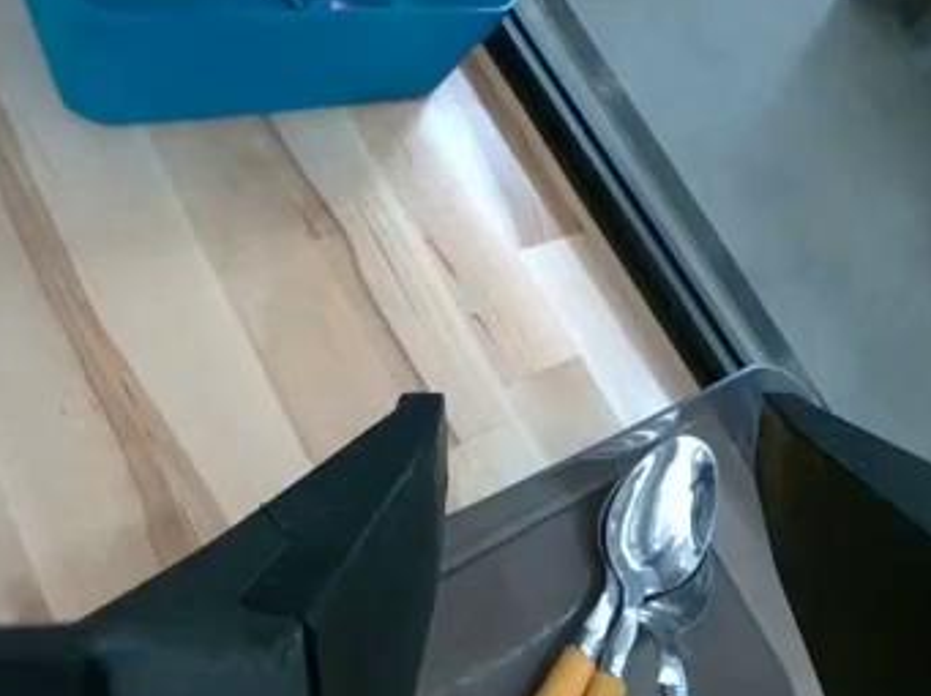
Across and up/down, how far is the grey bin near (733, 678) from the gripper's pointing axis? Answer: right 6.4 centimeters; down 20.4 centimeters
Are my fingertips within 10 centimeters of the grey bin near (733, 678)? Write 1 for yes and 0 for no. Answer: 0
